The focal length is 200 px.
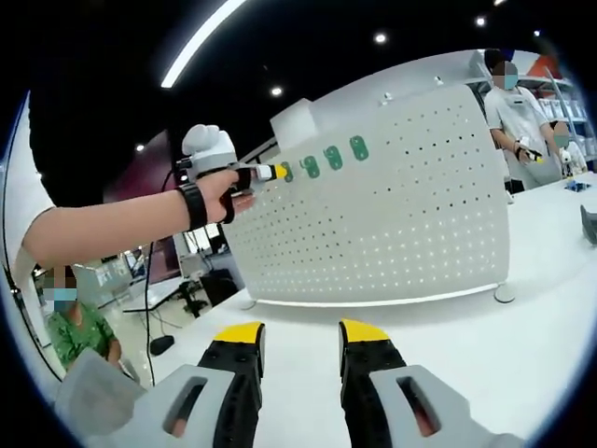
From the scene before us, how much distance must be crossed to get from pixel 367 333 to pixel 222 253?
2895mm

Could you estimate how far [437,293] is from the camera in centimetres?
30.4

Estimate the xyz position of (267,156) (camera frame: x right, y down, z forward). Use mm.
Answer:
(-722, -1572, 3901)

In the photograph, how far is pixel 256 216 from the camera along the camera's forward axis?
0.498m

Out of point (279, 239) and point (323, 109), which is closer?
point (279, 239)

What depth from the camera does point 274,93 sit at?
7.311 feet

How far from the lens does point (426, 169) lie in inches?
10.39

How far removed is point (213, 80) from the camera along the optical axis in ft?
6.338

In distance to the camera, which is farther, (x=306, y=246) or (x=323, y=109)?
(x=323, y=109)

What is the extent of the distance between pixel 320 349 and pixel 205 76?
3.021m

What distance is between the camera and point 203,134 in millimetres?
226

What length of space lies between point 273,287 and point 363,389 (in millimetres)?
517

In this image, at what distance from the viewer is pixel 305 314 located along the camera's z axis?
1.493 ft

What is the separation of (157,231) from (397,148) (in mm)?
366

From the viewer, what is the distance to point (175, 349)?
1.303 ft

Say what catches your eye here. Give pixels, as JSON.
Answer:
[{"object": "white table", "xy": [522, 355]}]

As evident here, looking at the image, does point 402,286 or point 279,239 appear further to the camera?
point 279,239

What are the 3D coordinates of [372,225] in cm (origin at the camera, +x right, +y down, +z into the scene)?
(13.0, -1.0, 34.5)
